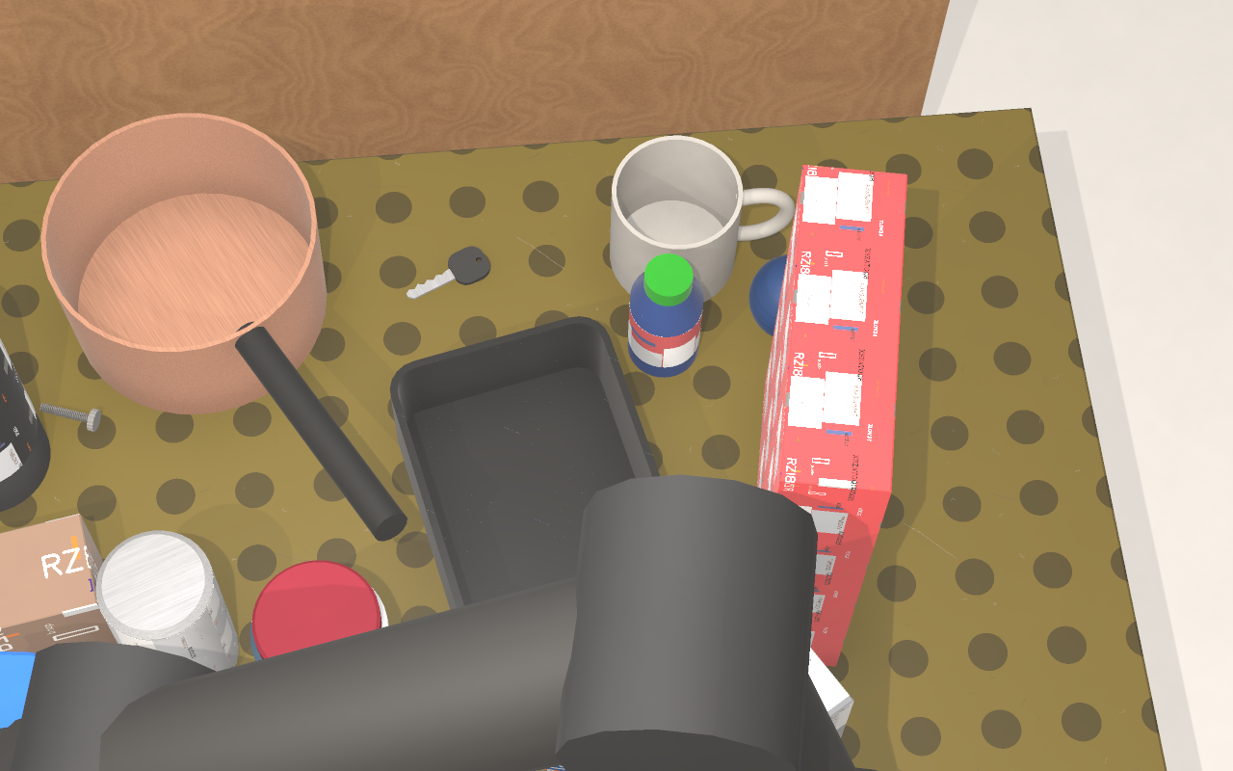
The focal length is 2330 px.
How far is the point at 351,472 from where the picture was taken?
1.350 metres

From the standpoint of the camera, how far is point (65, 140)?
1.948 metres

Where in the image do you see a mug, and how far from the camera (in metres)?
[684, 210], 1.561 metres

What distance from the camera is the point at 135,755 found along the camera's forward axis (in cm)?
103.0

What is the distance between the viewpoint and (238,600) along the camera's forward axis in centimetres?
144.0

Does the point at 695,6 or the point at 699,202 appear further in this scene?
the point at 695,6

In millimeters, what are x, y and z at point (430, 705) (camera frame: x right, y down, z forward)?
(-75, 129, 941)

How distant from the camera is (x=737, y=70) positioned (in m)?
1.952

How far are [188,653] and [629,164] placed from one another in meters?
0.420

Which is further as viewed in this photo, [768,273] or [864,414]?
[768,273]

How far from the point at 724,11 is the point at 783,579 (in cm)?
104.7

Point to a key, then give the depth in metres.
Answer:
(457, 271), 1.539 metres

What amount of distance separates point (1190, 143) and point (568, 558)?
1120 mm

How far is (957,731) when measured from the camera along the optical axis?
1.412 m

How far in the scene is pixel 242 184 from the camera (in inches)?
60.76

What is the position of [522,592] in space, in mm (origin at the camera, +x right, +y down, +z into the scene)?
(-38, 85, 953)

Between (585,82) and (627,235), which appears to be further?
(585,82)

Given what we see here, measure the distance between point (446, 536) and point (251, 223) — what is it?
0.261 metres

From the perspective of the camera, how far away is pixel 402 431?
4.657 ft
